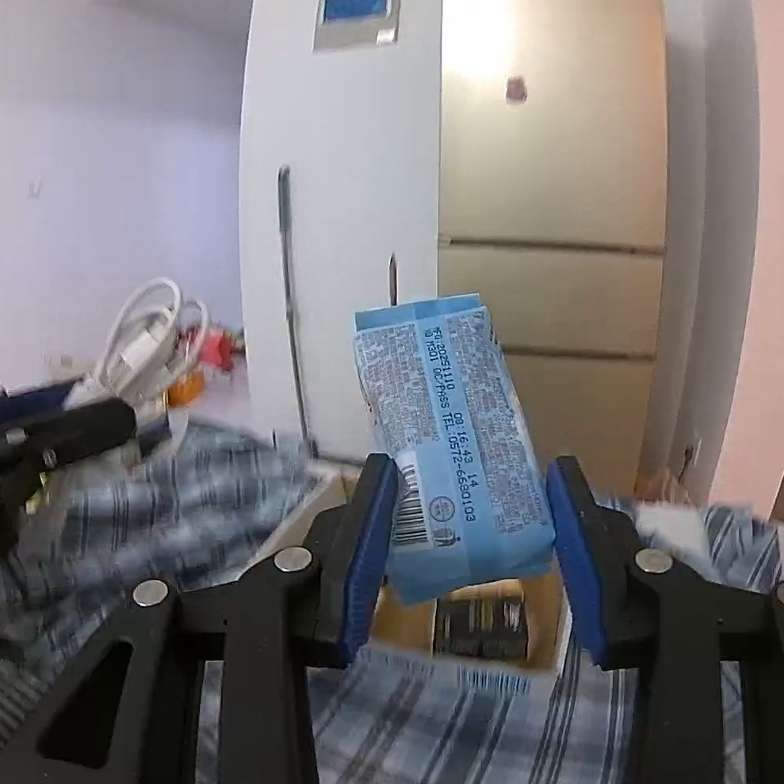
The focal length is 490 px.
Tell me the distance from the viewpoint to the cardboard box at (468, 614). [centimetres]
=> 29.6
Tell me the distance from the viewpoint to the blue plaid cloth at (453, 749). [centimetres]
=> 22.2
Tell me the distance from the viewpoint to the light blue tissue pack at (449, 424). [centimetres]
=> 11.7
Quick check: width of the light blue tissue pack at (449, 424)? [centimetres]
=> 3.4
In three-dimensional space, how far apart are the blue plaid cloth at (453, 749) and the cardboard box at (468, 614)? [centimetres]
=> 9.9
